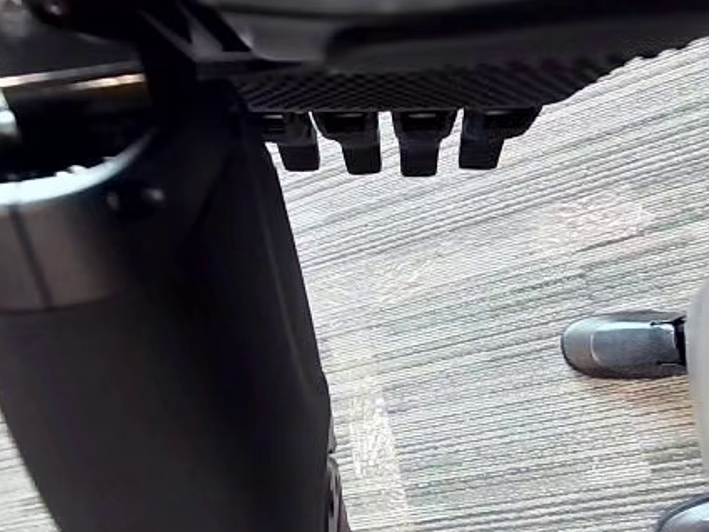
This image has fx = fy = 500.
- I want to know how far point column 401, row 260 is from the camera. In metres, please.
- It's about 0.62 metres away.
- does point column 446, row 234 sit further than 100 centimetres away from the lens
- no
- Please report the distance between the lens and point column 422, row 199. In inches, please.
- It's about 24 inches away.
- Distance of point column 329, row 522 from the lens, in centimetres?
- About 8 centimetres from the camera.
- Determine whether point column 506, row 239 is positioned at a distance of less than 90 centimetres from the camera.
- yes
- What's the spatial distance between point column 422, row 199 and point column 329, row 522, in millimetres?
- Straight line: 549 millimetres.
